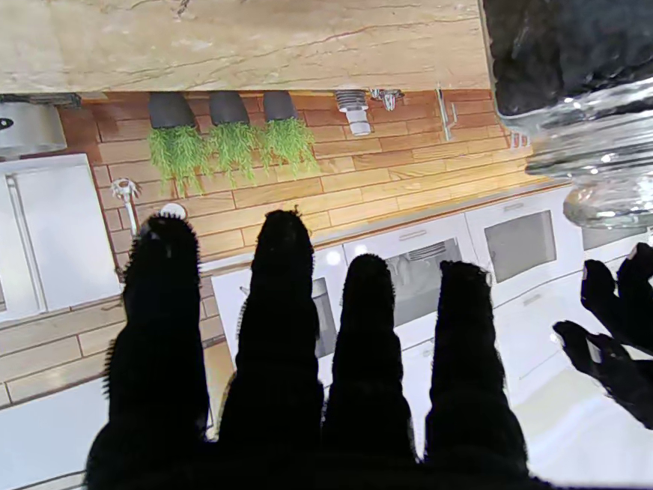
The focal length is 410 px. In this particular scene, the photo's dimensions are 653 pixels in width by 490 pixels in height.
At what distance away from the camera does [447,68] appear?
0.55 metres

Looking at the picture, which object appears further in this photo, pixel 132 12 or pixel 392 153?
pixel 392 153

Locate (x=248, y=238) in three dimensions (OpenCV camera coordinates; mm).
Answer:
(-112, -10, 599)

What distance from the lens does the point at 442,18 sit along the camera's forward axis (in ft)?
1.20

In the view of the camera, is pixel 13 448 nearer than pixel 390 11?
No

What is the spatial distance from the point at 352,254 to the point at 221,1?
1.502ft

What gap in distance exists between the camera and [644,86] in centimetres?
15.0

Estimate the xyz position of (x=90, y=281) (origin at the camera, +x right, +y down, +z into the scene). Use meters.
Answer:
(-0.286, 0.044, 0.503)

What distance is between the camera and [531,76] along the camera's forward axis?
17.2cm

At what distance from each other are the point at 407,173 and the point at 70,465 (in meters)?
0.65

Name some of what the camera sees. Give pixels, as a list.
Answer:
- knob (645, 198)

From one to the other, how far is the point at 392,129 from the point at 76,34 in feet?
1.82

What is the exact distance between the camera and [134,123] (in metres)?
0.54

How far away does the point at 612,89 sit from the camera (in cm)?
15.5

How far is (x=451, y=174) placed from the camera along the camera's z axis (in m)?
0.81

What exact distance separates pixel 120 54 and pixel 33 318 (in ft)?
1.07

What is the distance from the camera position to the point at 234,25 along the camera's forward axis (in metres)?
0.31

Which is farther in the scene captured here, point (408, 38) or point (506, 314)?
point (506, 314)
